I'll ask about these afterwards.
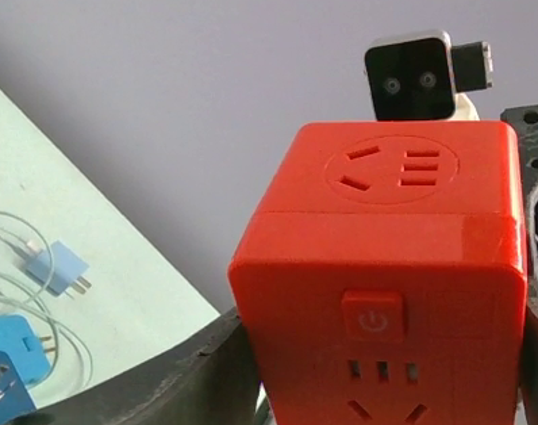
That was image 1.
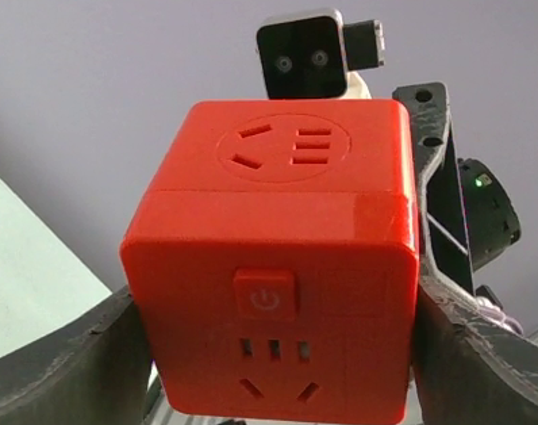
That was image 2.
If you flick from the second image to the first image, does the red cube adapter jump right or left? right
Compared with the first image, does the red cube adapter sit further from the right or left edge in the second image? right
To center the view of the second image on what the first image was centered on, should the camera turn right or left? left
